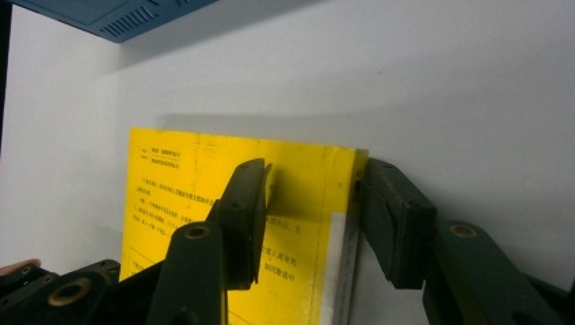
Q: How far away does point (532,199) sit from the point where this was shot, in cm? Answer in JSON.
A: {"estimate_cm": 8.3}
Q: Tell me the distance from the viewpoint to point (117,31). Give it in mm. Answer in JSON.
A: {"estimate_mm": 212}
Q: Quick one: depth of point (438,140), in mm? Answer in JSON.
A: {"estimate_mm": 97}
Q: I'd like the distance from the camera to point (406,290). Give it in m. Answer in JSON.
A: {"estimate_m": 0.100}
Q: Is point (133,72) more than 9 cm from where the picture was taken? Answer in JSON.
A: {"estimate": true}
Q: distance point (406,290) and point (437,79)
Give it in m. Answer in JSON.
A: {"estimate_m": 0.073}
